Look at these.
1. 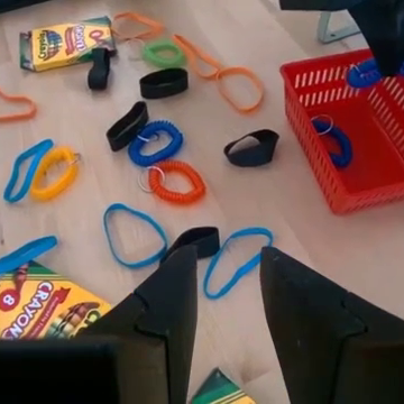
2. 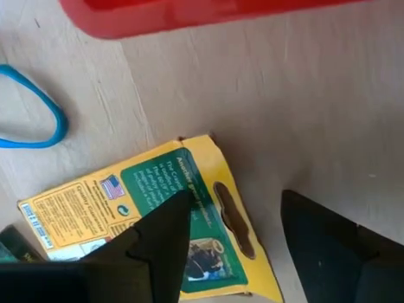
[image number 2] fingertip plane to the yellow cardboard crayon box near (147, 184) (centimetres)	0.7
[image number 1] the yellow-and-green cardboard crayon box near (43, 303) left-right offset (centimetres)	13.2 to the left
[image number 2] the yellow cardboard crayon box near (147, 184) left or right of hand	left
